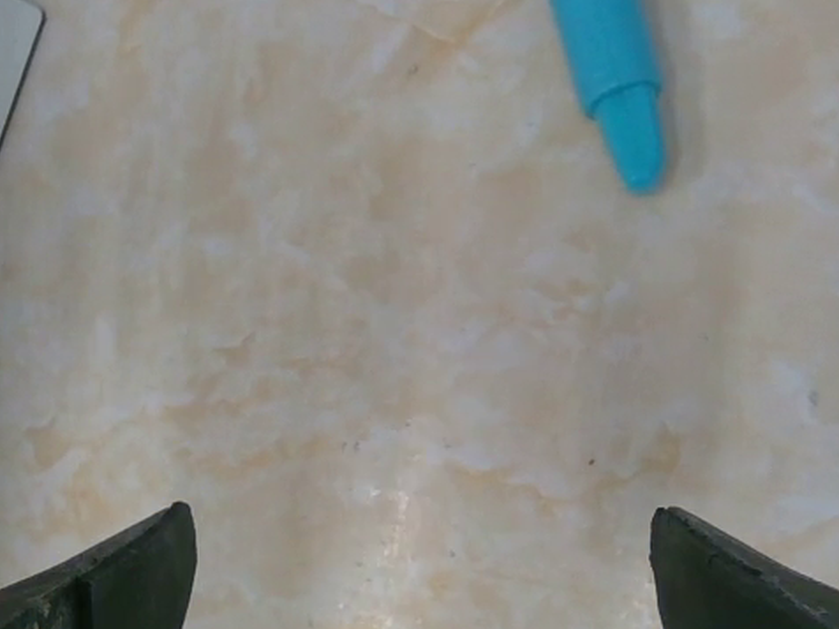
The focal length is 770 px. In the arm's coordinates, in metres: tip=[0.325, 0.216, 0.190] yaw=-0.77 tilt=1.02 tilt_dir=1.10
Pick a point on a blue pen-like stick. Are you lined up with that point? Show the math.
Blue pen-like stick: at (614, 90)
Spot straight below the gripper: (614, 500)
Offset right in the image ≈ 0.010 m
Offset up in the image ≈ 0.150 m
Image right, in the arm's axes = (cos(yaw), sin(yaw)) = (cos(-0.77), sin(-0.77)) = (0.718, -0.696)
Image up, in the arm's axes = (-sin(yaw), cos(yaw)) = (0.696, 0.718)
Move = offset right · image right + offset up · image up = 0.010 · (0.718, -0.696) + 0.150 · (0.696, 0.718) = (0.112, 0.101) m
Target = tip + move = (0.325, 0.216) + (0.112, 0.101) = (0.437, 0.317) m
Length of the move = √(0.112² + 0.101²) = 0.151 m
Lined up (within 0.02 m)? 0.151 ≥ 0.02, so no
